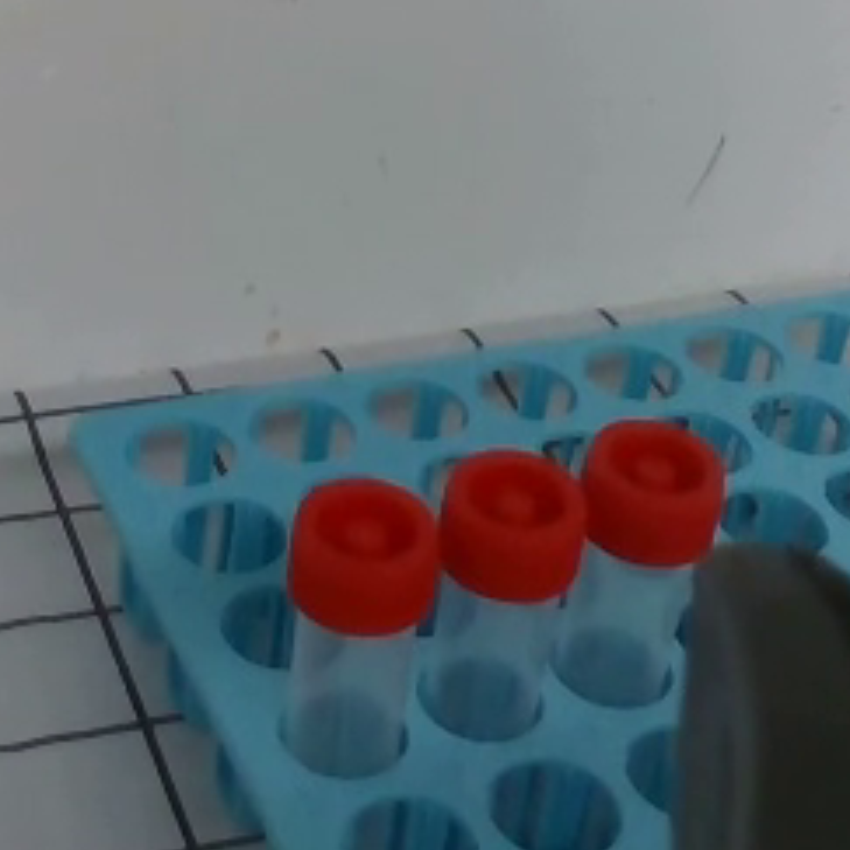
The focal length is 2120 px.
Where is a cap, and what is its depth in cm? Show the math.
Pixel: (362, 543)
Edges: (365, 480), (365, 634)
Size in pixels = 634 − 480 = 154 px
Actual size ≈ 3.2 cm
Depth = focal length × actual size ÷ size in pixels = 2120 × 3.2 ÷ 154 = 44.1 cm
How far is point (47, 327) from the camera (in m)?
0.65
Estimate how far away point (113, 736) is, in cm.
53.9
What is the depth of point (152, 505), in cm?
53.5
